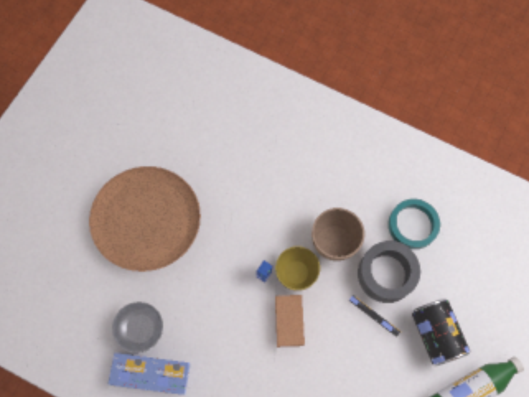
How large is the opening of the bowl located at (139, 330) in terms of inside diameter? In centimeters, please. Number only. 8.9
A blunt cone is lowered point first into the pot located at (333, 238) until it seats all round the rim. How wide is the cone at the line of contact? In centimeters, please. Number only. 9.3
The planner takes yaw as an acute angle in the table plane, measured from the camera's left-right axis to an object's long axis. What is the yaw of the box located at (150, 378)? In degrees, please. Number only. 8
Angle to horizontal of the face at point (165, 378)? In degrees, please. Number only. 0
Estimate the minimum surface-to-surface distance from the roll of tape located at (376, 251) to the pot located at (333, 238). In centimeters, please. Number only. 1.5
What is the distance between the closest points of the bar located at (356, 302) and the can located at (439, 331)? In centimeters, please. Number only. 3.1
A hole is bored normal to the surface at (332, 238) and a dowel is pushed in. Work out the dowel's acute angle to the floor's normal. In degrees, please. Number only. 1
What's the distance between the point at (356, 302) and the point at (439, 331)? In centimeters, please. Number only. 16.4
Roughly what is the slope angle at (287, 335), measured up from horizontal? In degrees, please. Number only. 0
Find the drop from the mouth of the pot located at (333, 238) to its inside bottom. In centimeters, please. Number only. 6.6
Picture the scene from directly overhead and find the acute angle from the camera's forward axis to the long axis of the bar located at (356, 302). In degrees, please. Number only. 55
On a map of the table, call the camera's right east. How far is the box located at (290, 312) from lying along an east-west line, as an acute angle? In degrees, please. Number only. 88
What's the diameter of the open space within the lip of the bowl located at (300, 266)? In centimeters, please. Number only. 8.1
